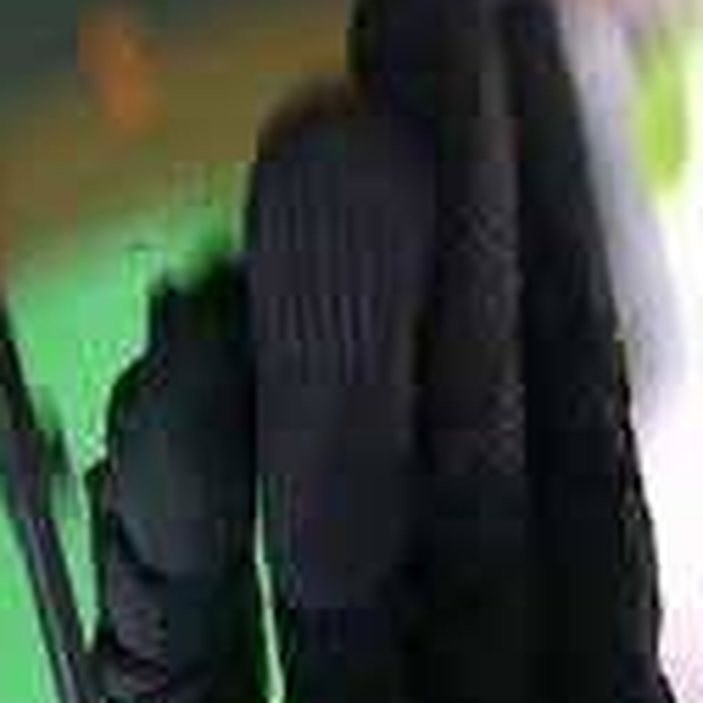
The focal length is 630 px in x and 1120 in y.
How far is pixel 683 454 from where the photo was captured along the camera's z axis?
209.1 centimetres

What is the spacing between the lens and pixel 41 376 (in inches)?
43.94

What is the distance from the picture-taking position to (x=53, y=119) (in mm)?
292

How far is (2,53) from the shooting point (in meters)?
0.253

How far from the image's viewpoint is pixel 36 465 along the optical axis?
381 mm

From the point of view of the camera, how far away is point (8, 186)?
1.008 feet

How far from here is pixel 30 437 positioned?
1.253 feet

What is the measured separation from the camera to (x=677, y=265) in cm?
208.6
